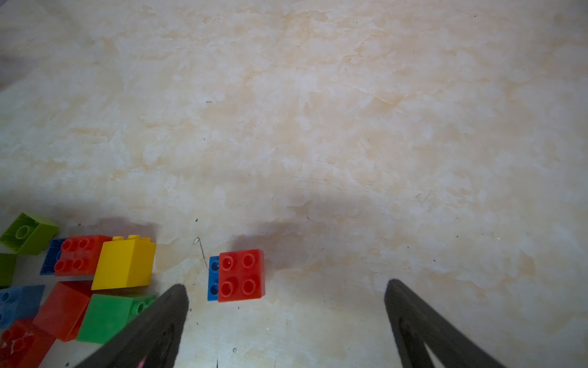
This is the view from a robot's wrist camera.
[request] Can I get the width of the square red brick located at <242, 275>?
A) 3 centimetres
B) 6 centimetres
C) 9 centimetres
[reply] A
[request] Depth comparison between the yellow brick located at <124, 266> and the square red brick located at <242, 275>: which is farther?
A) the yellow brick
B) the square red brick
[reply] A
[request] Give me the direct distance from the yellow brick located at <124, 266> to the square red brick located at <242, 275>.
A) 8 centimetres
B) 18 centimetres
C) 12 centimetres
[reply] C
